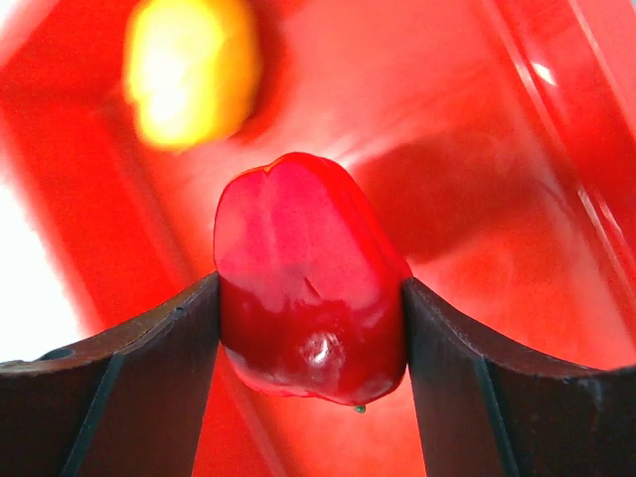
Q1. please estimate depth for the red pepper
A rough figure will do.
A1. approximately 5 inches

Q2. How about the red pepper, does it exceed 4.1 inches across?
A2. no

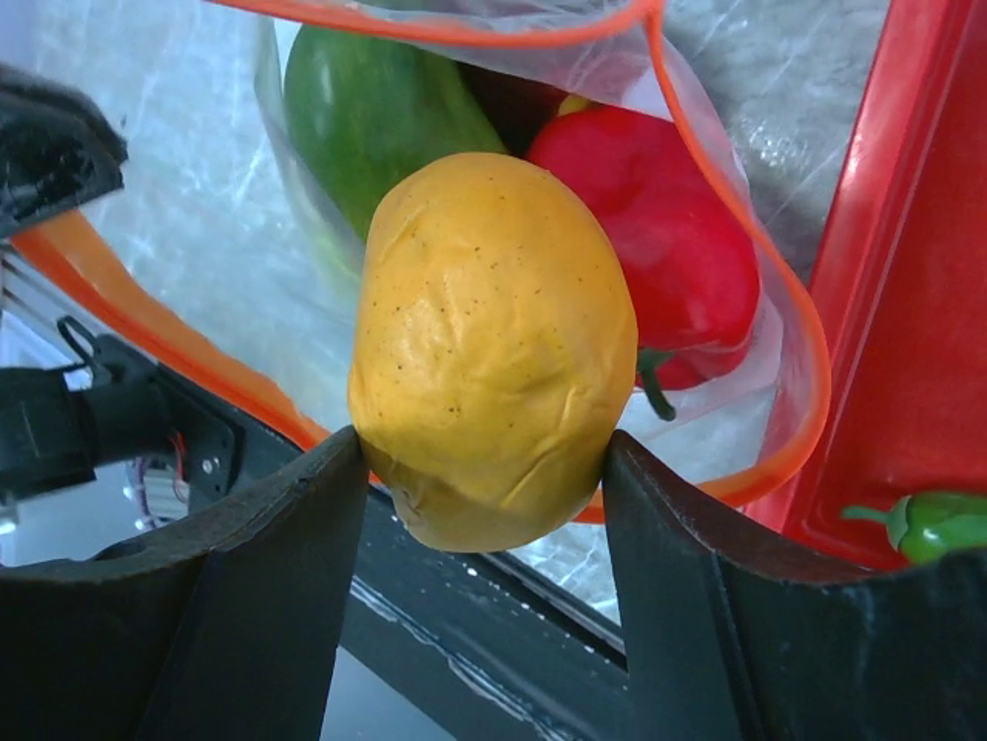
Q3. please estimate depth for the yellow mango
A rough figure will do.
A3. approximately 4 inches

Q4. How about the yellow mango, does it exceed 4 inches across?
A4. no

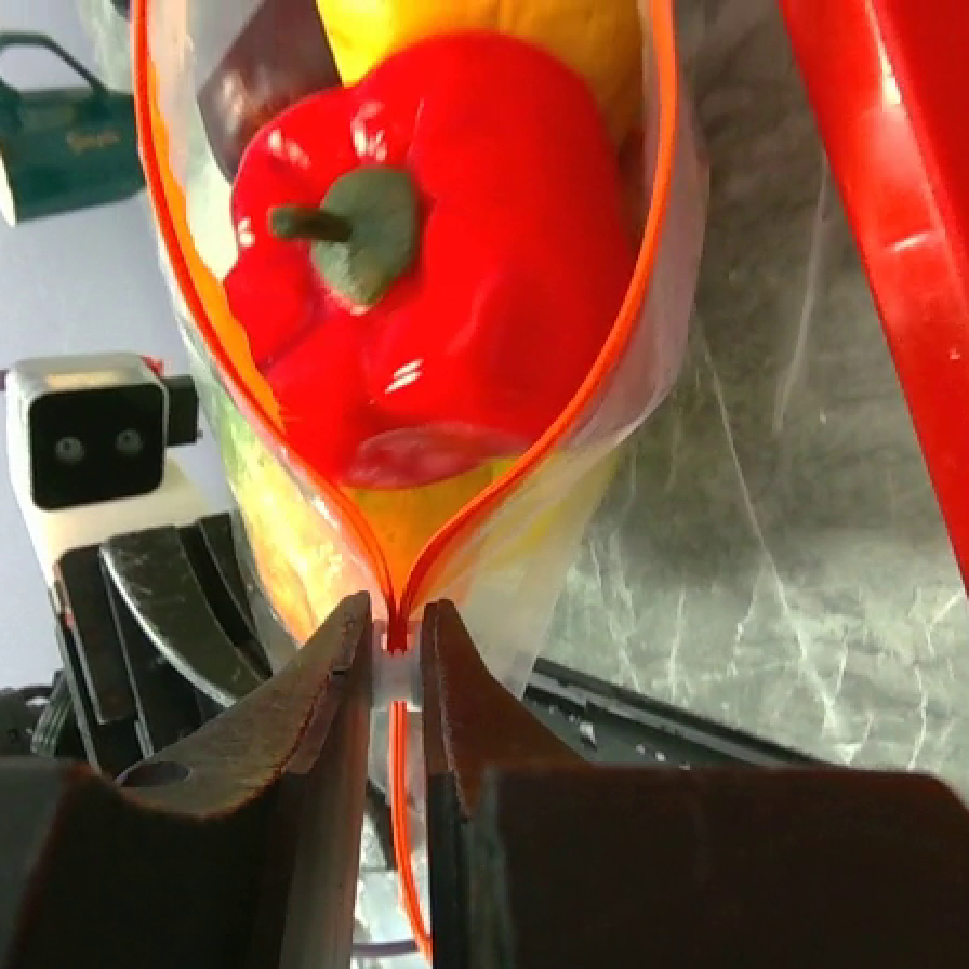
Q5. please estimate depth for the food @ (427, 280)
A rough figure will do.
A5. approximately 6 inches

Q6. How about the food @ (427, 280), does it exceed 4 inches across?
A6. no

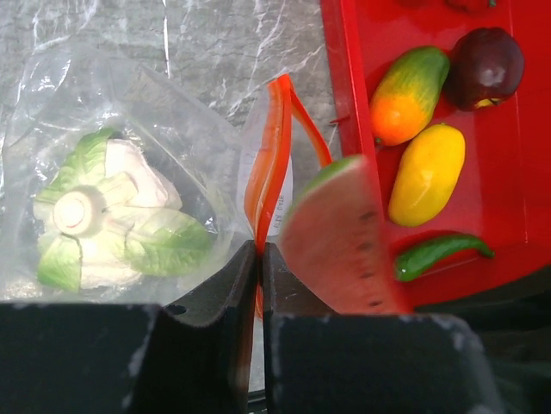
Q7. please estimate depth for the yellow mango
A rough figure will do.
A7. approximately 13 inches

